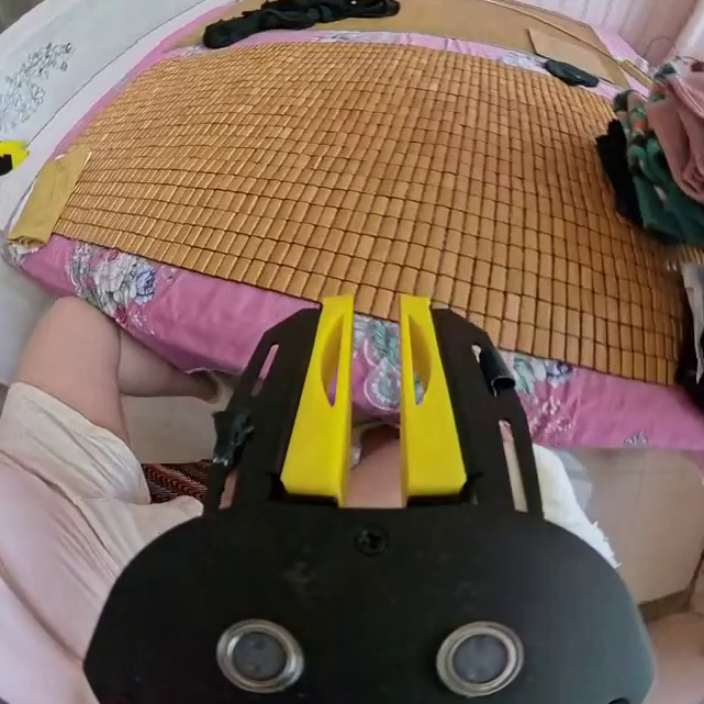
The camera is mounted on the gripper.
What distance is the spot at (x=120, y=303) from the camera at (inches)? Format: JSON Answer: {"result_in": 18.4}
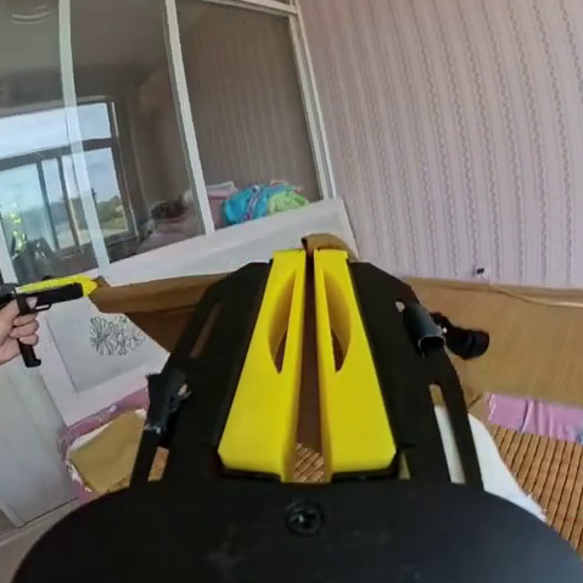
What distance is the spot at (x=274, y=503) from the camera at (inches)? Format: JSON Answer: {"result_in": 2.0}
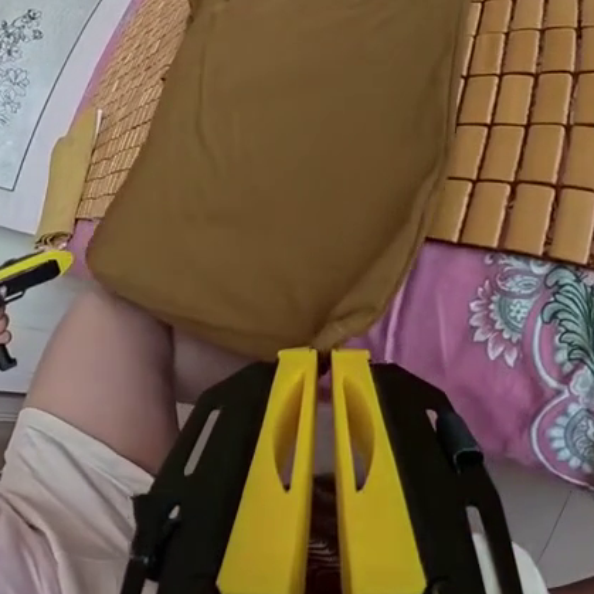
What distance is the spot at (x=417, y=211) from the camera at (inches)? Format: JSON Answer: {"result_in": 9.1}
